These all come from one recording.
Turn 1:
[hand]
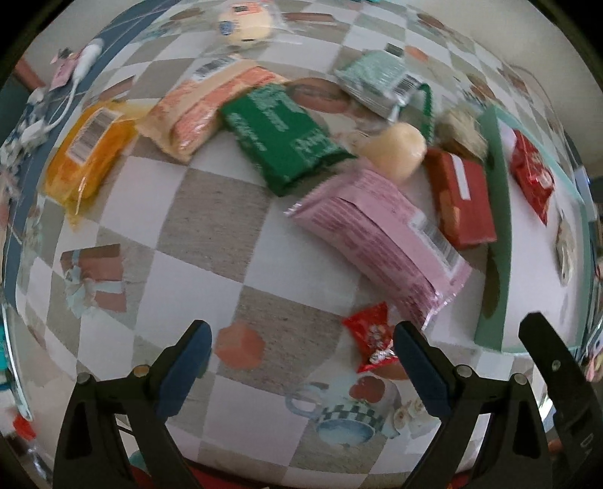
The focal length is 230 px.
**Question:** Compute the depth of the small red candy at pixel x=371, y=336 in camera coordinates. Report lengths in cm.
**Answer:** 12.6 cm

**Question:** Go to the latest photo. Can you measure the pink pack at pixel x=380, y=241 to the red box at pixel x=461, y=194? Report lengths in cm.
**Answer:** 7.8 cm

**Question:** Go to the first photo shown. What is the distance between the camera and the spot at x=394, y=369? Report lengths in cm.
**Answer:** 13.6 cm

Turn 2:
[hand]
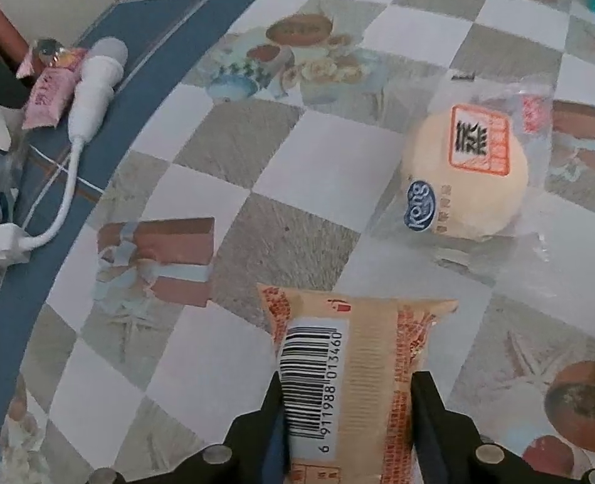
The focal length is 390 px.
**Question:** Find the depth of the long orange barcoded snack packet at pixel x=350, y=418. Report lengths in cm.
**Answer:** 9.2 cm

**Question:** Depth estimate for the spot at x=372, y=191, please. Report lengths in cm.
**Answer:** 18.9 cm

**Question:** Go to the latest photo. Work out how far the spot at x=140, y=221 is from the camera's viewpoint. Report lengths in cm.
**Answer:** 22.7 cm

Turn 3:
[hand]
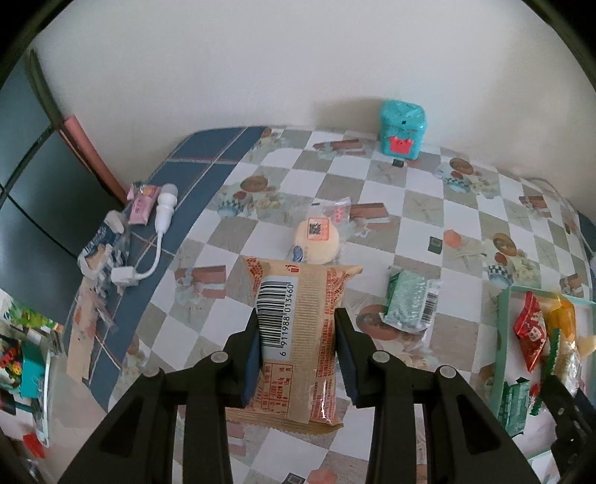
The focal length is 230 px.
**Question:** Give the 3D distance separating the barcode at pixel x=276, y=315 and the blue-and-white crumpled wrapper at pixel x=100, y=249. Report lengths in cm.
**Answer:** 47.3 cm

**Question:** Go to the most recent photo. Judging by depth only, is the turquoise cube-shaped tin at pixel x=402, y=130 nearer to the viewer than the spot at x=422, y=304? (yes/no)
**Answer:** no

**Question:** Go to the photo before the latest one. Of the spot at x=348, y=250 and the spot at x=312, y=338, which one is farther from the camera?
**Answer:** the spot at x=348, y=250

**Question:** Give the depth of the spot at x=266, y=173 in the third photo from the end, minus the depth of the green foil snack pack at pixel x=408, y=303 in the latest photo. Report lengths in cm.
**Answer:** -9.2 cm

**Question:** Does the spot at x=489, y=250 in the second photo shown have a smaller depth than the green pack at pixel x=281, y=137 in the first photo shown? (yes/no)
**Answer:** no

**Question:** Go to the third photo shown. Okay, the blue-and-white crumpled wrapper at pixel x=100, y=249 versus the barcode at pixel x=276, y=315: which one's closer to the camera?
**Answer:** the barcode

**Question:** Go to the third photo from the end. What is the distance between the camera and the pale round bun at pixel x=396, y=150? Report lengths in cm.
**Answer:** 11.5 cm

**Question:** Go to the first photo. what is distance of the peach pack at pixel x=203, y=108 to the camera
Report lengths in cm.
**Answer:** 11.7 cm

